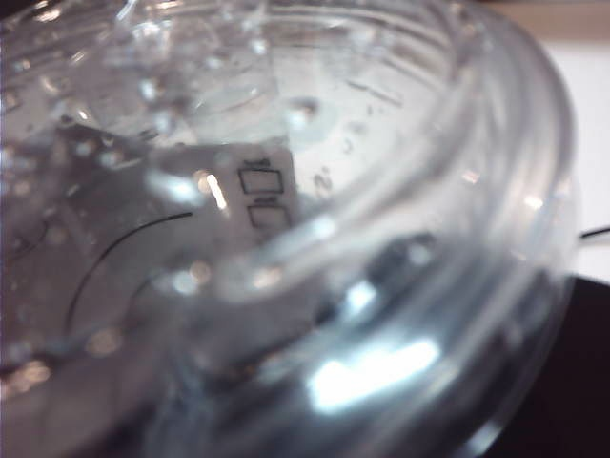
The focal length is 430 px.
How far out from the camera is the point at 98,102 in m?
0.365

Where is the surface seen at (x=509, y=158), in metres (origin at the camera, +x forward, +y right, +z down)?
(0.274, 0.125, -0.043)

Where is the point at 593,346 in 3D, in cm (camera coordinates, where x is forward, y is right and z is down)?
(15.7, 10.2, 4.3)

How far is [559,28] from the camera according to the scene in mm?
386

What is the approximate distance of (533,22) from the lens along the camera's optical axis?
1.344 ft

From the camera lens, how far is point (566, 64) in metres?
0.333

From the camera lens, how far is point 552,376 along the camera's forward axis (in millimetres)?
152

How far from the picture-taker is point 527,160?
270 millimetres

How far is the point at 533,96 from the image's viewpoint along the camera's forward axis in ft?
1.030

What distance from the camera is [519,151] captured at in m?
0.277

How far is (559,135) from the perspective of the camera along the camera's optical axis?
29.0 centimetres

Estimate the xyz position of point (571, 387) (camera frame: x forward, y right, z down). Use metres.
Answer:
(0.148, 0.089, 0.055)
